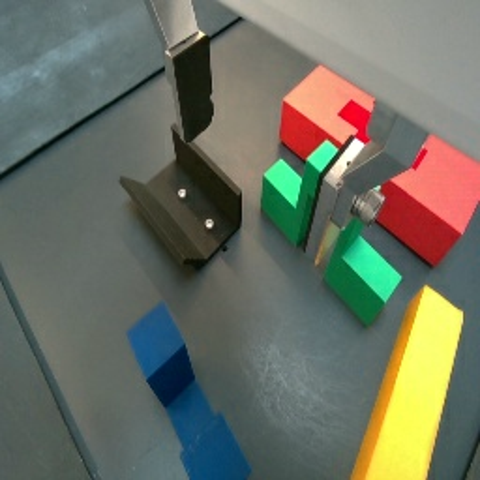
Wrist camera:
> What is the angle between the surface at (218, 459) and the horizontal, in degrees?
1 degree
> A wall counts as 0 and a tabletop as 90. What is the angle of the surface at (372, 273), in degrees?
90 degrees
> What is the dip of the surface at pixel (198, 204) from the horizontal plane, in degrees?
1 degree
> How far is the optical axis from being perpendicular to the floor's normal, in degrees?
56 degrees
